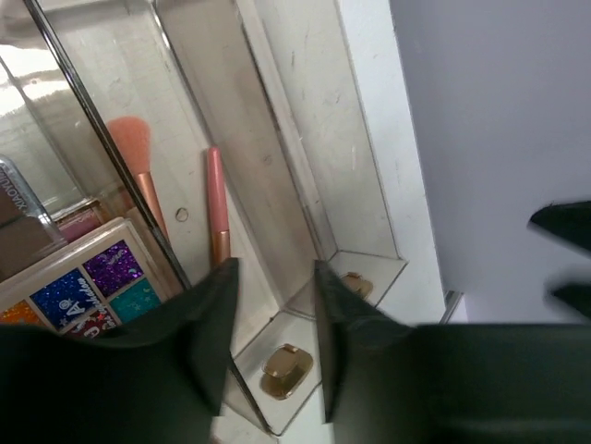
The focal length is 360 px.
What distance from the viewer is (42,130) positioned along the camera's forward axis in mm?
159

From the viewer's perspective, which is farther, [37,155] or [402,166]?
[402,166]

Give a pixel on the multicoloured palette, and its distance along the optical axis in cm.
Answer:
(78, 290), 13.1 cm

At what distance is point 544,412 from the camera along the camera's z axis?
0.096ft

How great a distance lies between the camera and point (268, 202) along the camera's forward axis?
0.860ft

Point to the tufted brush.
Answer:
[138, 171]

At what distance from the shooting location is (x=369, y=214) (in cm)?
27.8

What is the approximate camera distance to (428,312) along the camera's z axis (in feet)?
1.642

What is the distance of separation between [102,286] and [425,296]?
0.437m

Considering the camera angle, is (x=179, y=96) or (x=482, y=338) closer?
(x=482, y=338)

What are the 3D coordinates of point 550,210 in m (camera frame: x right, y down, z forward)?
(0.109, -0.006, 0.149)

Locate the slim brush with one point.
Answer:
(215, 199)

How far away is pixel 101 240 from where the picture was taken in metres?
0.136

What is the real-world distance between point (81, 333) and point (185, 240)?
0.295 feet

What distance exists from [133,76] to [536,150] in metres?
0.418

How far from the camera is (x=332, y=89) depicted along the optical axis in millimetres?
240

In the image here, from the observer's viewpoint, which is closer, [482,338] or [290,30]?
[482,338]

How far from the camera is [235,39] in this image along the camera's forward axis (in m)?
0.229

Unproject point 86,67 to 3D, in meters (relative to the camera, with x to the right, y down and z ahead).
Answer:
(-0.096, -0.075, 0.169)

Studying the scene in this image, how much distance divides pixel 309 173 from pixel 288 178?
25 millimetres
